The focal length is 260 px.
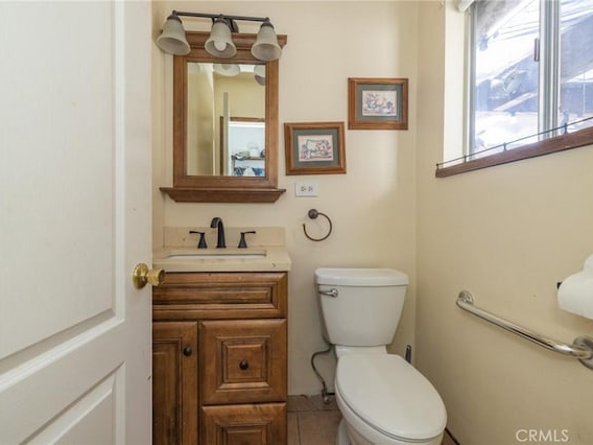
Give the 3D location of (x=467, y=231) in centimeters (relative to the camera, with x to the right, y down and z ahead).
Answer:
(70, 4, 111)

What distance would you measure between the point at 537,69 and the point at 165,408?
1805mm

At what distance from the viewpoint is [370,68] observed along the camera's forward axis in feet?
4.87

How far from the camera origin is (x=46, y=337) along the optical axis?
41 cm

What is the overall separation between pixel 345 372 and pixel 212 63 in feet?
5.29

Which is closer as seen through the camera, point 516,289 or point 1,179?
point 1,179

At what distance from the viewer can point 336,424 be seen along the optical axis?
4.31 feet

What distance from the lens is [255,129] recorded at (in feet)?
4.66

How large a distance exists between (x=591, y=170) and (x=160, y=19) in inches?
72.9

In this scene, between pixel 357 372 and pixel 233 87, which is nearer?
pixel 357 372

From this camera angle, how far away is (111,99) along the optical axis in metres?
0.54

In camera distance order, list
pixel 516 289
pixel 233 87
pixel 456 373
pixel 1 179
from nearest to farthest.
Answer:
pixel 1 179, pixel 516 289, pixel 456 373, pixel 233 87

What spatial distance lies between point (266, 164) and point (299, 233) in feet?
1.37

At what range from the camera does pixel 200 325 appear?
985 millimetres

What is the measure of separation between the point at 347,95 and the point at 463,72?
0.55 metres

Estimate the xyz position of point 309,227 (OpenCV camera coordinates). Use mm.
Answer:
(70, 25, 1478)

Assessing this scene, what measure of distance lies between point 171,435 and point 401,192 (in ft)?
5.02

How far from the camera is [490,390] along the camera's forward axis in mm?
998

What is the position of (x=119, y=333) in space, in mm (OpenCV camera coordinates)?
(-398, 249, 580)

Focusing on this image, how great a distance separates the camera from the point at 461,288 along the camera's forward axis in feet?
3.77

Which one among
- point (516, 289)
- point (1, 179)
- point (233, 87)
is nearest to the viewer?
point (1, 179)

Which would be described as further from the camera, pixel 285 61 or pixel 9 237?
pixel 285 61

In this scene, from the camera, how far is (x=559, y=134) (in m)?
0.80
